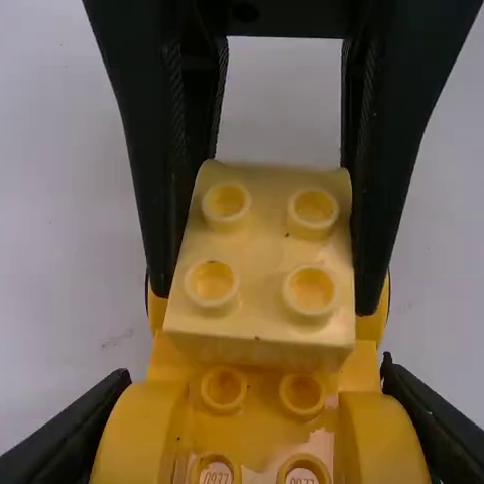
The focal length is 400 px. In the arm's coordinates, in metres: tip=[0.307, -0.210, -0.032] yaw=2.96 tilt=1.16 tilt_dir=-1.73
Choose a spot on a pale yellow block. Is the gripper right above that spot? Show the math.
Pale yellow block: pixel (268, 248)
Spot straight below the gripper: (257, 388)
Offset right in the picture ~ 0.004 m
Offset up in the picture ~ 0.015 m
Picture right, in the arm's axes = (cos(yaw), sin(yaw)) = (cos(2.96), sin(2.96)) = (-0.984, 0.181)
Picture up, in the arm's axes = (-sin(yaw), cos(yaw)) = (-0.181, -0.984)
Move = offset right * picture right + offset up * picture up = 0.004 * (-0.984, 0.181) + 0.015 * (-0.181, -0.984) = (-0.007, -0.014) m
Goal = tip + move = (0.307, -0.210) + (-0.007, -0.014) = (0.300, -0.224) m
Length of the move = sqrt((-0.007)**2 + (-0.014)**2) = 0.016 m
Lined up (within 0.02 m)? 0.016 < 0.02, so yes
